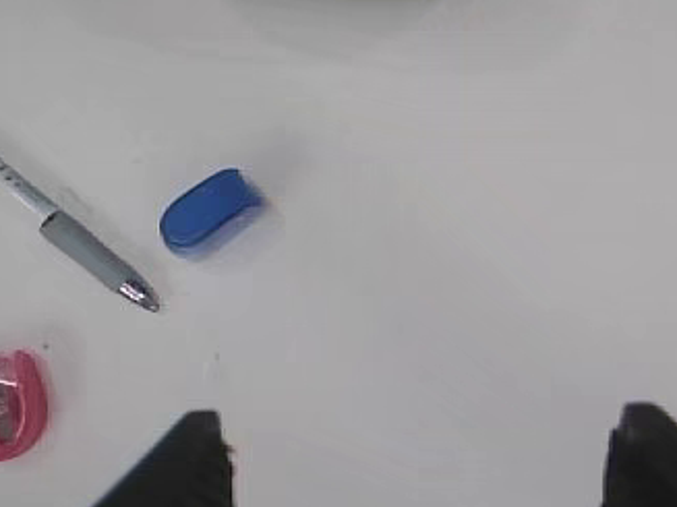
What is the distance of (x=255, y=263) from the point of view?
1.384 ft

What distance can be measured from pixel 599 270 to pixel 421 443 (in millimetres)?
102

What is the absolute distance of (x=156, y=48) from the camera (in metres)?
0.434

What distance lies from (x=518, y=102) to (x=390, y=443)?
0.499 ft

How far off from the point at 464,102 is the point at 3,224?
196mm

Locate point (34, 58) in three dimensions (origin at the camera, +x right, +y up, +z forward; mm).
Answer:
(-126, 81, 435)

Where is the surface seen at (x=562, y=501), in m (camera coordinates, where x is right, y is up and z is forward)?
(0.090, -0.100, 0.406)

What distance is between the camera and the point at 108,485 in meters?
0.415

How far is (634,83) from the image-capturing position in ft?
1.387

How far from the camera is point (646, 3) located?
16.79 inches

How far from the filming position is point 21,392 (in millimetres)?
405

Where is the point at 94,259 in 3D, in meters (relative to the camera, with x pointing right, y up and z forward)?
(-0.097, -0.002, 0.417)

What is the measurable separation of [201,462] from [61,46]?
0.363 m

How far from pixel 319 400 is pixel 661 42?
209mm

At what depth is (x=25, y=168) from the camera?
43.0 cm

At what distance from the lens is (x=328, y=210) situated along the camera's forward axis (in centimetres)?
42.3

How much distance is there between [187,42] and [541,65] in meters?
0.150

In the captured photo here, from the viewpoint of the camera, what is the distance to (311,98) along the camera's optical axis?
1.406 ft
